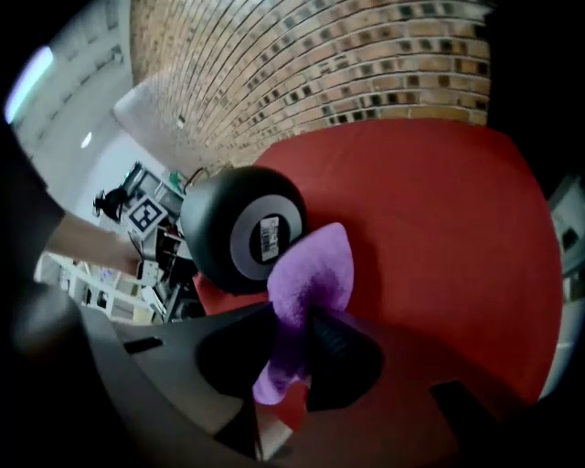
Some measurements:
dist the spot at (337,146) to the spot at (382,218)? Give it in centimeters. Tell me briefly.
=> About 23.8 centimeters apart.
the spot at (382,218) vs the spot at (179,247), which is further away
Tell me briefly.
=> I'd go with the spot at (179,247).
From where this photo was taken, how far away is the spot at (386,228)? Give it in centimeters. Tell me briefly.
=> The depth is 14.7 centimeters.
